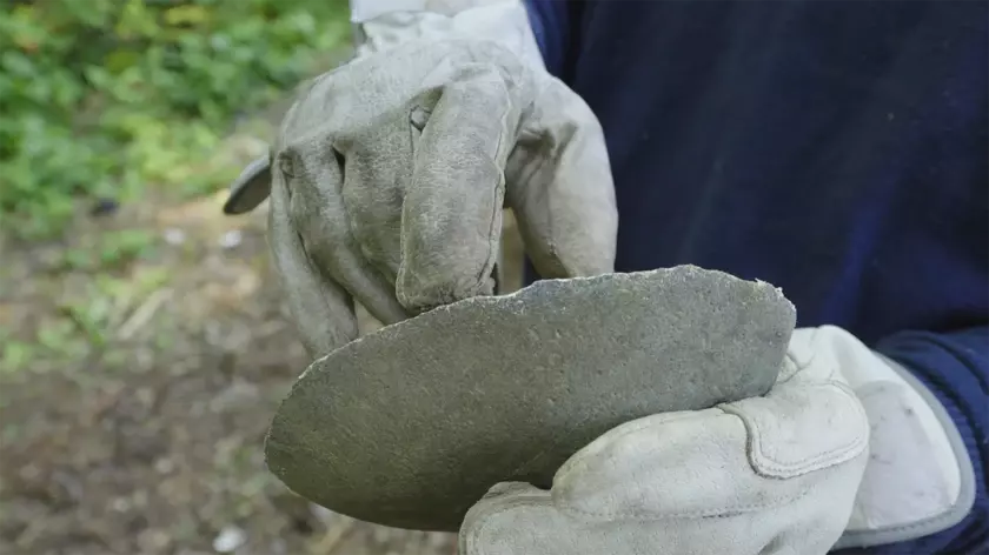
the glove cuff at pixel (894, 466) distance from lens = 75.7 cm
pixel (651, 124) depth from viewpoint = 99.1 cm
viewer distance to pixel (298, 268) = 78.5 cm
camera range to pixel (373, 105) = 77.4 cm
